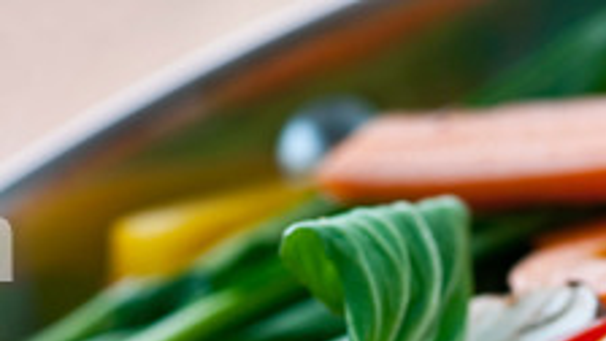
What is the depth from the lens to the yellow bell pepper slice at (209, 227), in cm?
82.3
